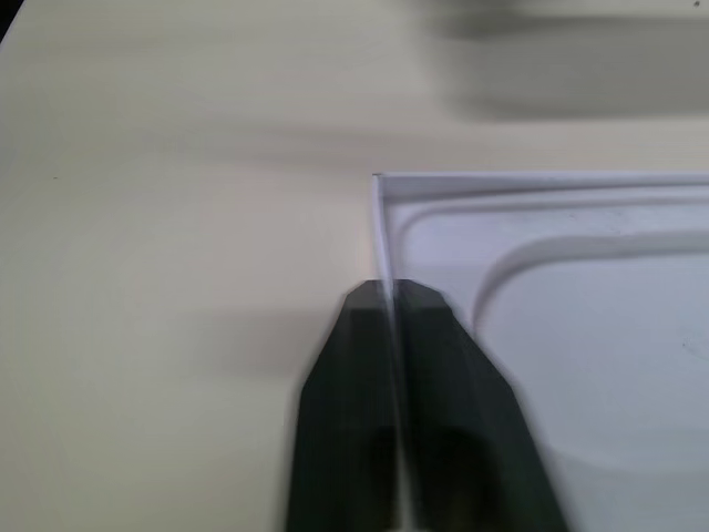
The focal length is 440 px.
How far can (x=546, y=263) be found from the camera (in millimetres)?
115

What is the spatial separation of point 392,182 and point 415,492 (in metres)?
0.076

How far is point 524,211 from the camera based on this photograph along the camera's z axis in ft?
0.404

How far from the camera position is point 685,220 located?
0.121m

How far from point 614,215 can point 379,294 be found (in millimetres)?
80

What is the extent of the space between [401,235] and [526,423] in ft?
0.192

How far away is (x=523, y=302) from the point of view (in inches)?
4.30

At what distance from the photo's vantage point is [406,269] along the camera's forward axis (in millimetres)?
105

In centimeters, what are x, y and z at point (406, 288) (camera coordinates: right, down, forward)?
(1.1, 0.5, 8.7)

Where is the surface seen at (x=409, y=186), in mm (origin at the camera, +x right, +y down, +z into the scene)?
(16, -22, 121)

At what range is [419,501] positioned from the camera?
0.225 feet

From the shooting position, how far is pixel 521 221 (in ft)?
0.397

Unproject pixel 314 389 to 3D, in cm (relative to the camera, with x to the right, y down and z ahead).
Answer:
(-0.5, 1.9, 6.7)

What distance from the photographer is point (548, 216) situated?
0.400ft

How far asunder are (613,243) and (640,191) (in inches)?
0.89

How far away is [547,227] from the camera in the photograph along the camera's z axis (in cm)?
12.0
